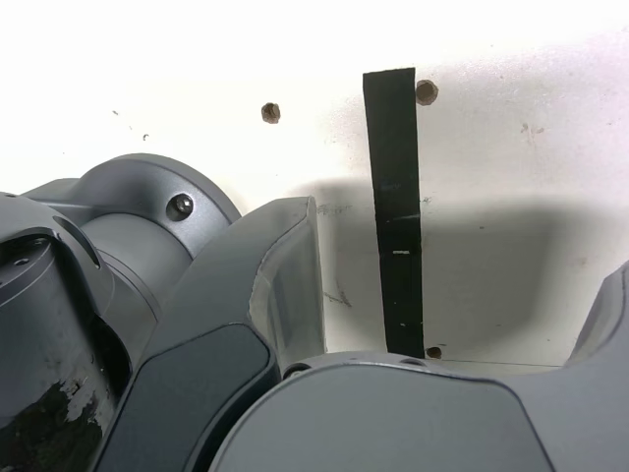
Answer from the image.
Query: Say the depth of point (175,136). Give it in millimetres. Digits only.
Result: 179
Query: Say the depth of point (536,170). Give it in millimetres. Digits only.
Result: 153
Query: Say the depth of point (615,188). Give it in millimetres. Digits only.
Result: 150
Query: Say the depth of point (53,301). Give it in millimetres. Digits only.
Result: 105
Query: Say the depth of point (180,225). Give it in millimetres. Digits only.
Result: 180
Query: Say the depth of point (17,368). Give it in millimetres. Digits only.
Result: 96
